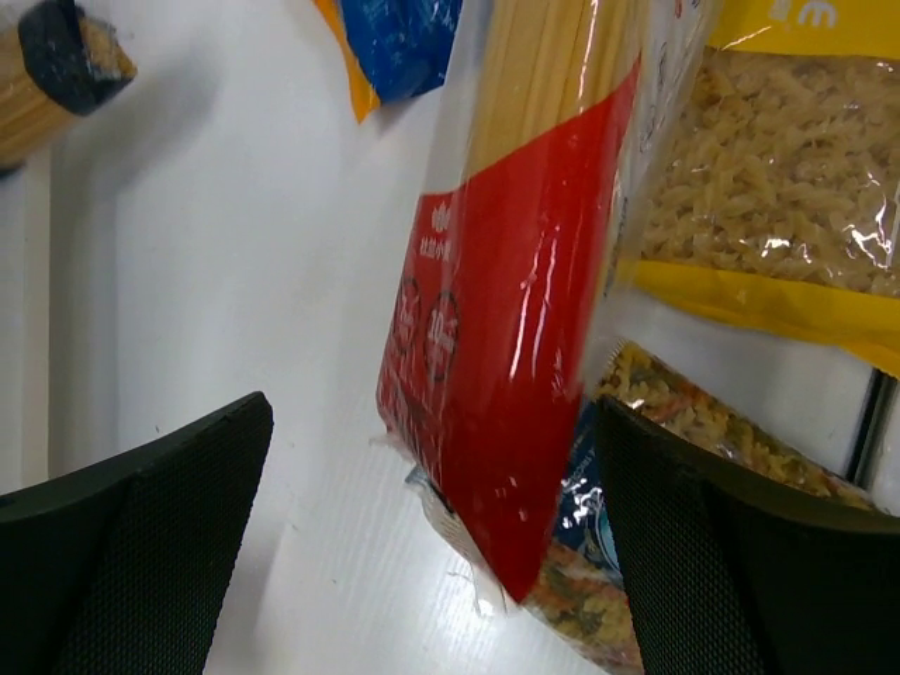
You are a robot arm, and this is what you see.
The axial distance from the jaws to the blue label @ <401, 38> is 256 mm.
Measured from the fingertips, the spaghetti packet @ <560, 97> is 82 mm away.
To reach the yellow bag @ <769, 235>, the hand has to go right.
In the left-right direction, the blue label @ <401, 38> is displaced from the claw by 24 mm left.
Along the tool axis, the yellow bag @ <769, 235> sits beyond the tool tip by 108 mm.
